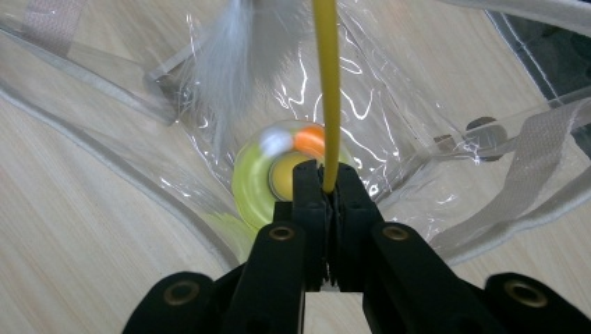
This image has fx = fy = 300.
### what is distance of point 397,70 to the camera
It's 31.8 cm away.

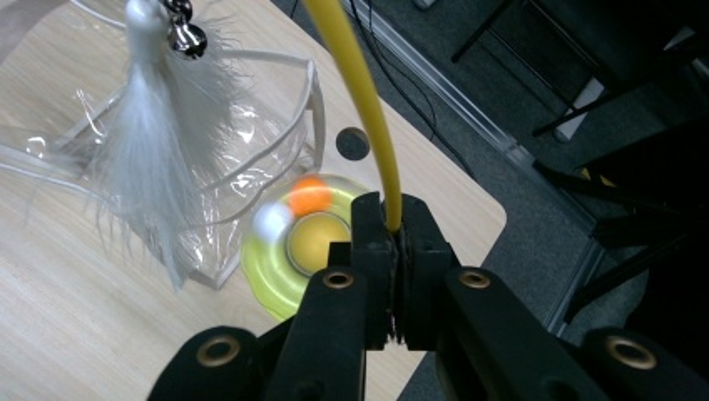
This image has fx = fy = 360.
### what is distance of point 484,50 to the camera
It's 139.2 cm away.

